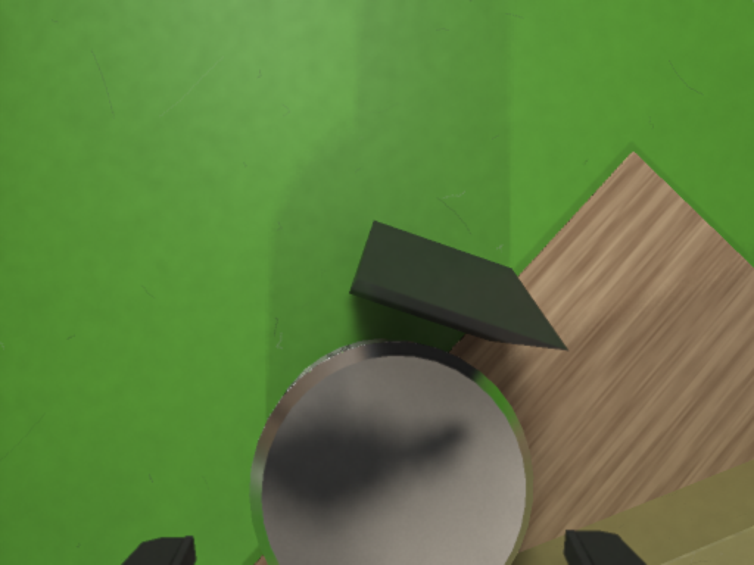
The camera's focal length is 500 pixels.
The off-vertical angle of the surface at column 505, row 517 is 90 degrees.
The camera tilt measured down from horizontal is 83 degrees.
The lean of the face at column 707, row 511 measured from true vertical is 0 degrees.
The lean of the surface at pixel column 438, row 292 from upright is 24 degrees.
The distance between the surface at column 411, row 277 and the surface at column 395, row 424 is 4.4 centimetres.
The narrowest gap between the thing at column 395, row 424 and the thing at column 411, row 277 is 0.9 centimetres.
